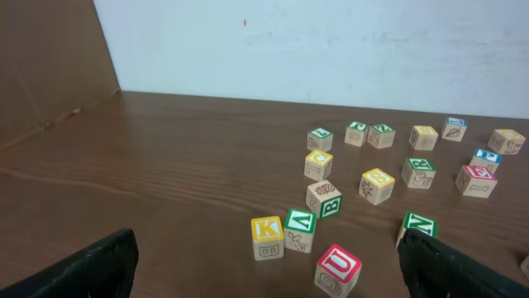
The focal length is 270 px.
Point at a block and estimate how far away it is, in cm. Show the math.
Location: (339, 266)
Edges: (319, 259), (354, 284)
Size in the image = √((354 - 319)² + (284 - 259)²) = 43 px
Physical size ≈ 3.5 cm
Depth = focal length × physical size / size in the image = 270 × 3.5 / 43 = 22.0 cm
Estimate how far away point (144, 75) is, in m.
0.669
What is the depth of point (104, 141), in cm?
48.3
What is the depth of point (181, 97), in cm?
66.3
